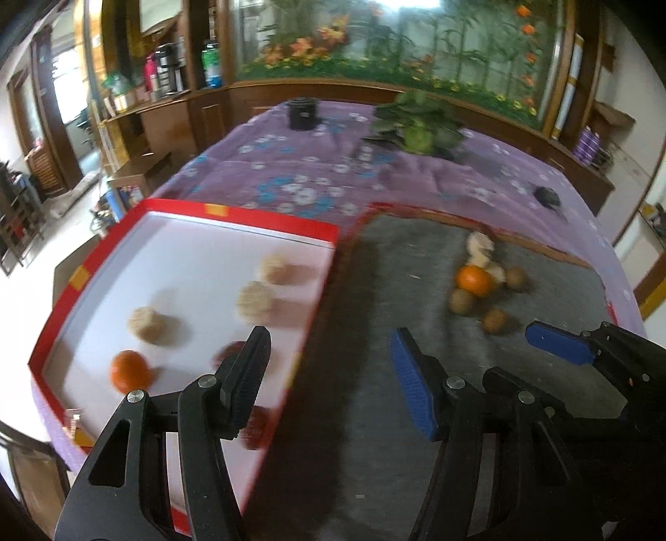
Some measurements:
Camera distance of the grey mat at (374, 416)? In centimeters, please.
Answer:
14.5 centimeters.
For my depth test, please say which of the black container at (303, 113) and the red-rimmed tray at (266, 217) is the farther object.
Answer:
The black container.
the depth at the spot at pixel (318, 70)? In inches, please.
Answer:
39.6 inches.
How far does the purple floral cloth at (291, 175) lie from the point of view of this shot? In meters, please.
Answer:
0.335 meters.
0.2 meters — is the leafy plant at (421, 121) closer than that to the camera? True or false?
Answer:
False.
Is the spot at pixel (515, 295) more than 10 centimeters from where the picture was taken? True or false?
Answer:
True.
